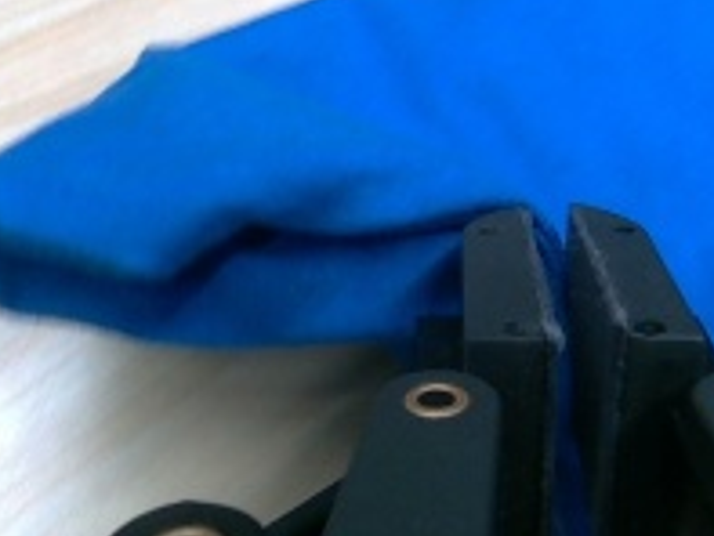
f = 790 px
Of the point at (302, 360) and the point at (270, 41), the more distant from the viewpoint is the point at (270, 41).
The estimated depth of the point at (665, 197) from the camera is 17.2 cm.
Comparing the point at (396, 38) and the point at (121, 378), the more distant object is the point at (396, 38).
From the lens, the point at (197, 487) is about 14.3 cm away.
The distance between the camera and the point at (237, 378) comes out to 15.3 cm.
